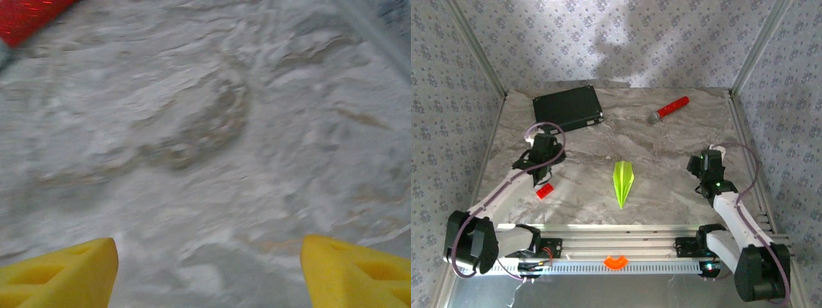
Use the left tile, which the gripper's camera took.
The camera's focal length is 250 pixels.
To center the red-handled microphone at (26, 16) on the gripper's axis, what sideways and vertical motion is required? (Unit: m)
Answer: 0.196 left; 0.092 up
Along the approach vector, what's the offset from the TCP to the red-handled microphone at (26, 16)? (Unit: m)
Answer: 0.240
